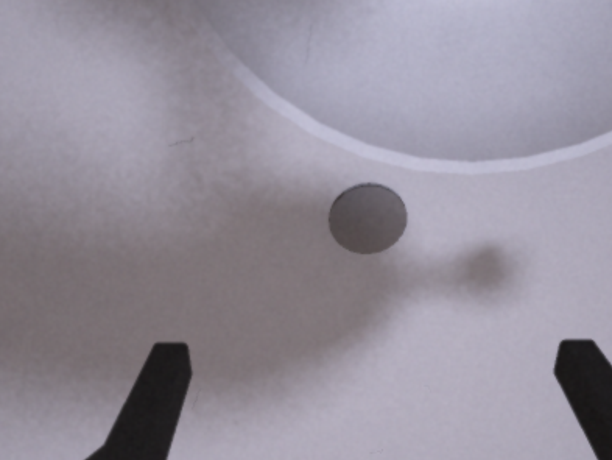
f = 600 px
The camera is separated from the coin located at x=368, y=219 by 17.6 cm.
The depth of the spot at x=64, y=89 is 15.9 cm.
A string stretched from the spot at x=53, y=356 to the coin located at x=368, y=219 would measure 11.7 cm.
